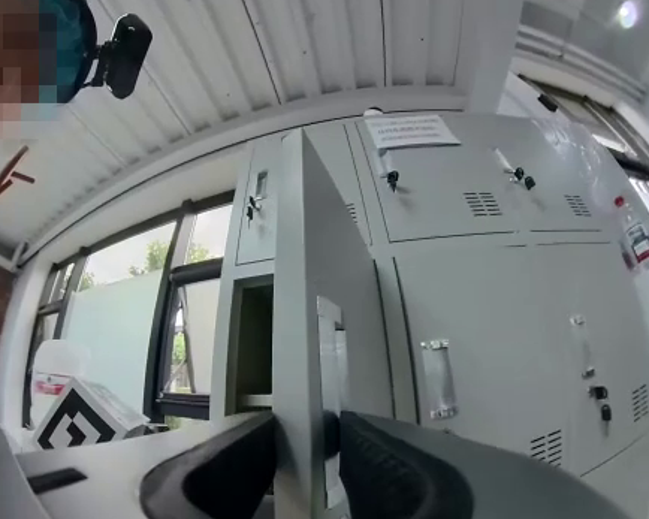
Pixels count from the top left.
Q1. How far into the scene is pixel (169, 286), counting from the camera?
A1. 130 centimetres

Q2. How far into the scene is pixel (178, 180), counting from the camera?
A2. 152 centimetres

Q3. How far into the scene is pixel (516, 350), counting from the camera?
A3. 27 centimetres

